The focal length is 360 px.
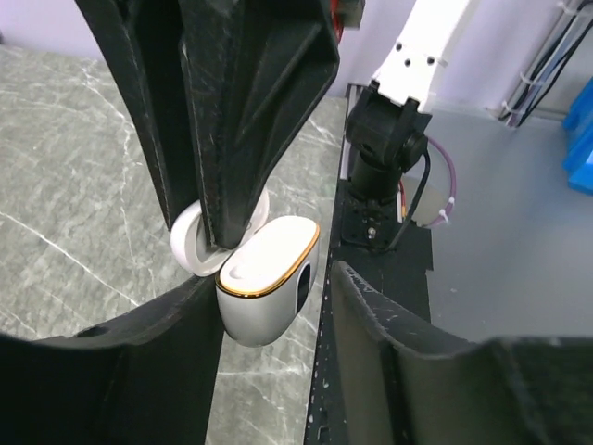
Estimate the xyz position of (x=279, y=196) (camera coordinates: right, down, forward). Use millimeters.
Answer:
(-21, -39, 489)

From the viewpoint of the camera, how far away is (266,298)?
0.357ft

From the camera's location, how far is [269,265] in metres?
0.12

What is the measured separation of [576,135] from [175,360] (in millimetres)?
721

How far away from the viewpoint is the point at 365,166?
17.46 inches

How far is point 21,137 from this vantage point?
1.718 ft

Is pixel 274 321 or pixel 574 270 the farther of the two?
pixel 574 270

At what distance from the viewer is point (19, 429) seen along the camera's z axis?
42 millimetres

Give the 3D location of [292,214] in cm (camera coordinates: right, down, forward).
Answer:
(-0.4, -1.3, 47.0)

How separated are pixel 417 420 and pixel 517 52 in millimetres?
723

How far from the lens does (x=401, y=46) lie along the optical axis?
36.5 centimetres

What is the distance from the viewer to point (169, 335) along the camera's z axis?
0.08 metres

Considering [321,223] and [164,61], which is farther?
[321,223]

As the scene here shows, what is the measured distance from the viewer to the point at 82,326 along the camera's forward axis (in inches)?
13.86

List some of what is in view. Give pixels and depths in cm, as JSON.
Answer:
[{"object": "white charging case", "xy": [270, 287], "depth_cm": 10.9}]

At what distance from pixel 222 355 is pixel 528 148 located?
0.59 meters

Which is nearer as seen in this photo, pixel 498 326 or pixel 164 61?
pixel 164 61

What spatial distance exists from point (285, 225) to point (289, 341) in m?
0.25
